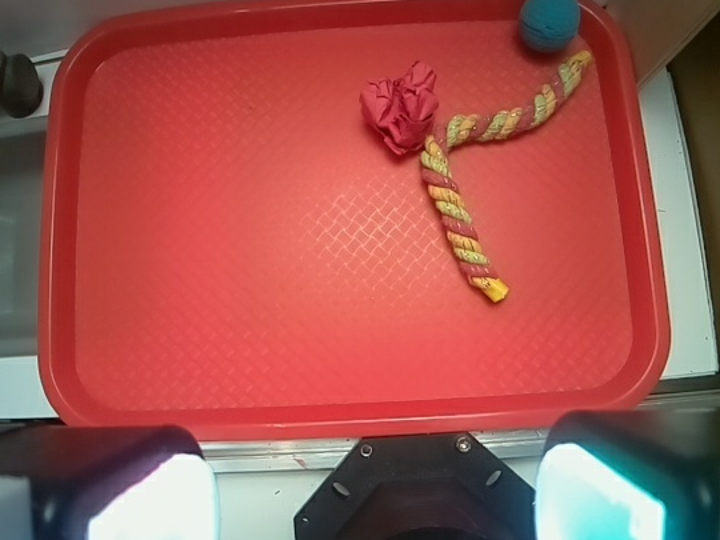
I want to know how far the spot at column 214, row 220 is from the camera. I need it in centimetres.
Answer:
29.8 cm.
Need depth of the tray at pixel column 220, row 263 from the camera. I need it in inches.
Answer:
11.5 in.
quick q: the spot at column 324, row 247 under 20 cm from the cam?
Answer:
Nope.
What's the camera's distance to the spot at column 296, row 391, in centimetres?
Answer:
27.8 cm.
